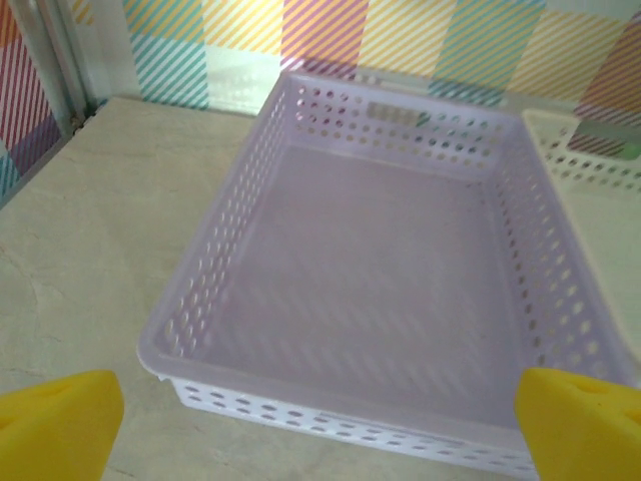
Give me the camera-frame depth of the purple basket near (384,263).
The camera is 13.7 inches from the purple basket near (384,263).

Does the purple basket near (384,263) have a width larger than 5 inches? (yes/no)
Yes.

